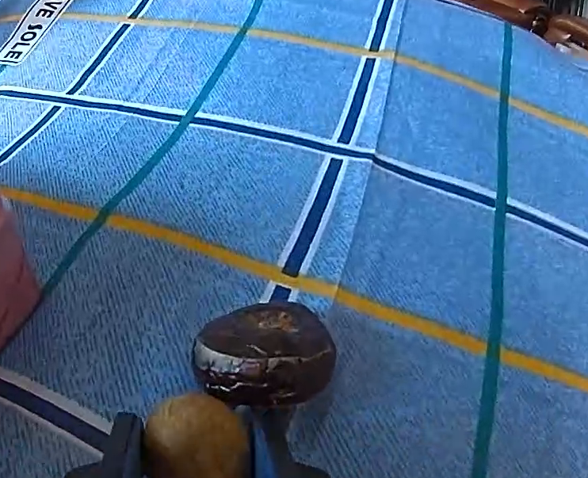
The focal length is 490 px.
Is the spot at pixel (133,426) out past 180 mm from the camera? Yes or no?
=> no
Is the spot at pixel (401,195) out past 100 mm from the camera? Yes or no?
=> yes
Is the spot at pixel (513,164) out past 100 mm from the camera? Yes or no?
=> yes
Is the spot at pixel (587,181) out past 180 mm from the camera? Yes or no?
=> yes
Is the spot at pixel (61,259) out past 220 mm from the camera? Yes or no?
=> no
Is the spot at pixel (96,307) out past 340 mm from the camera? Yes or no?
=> no
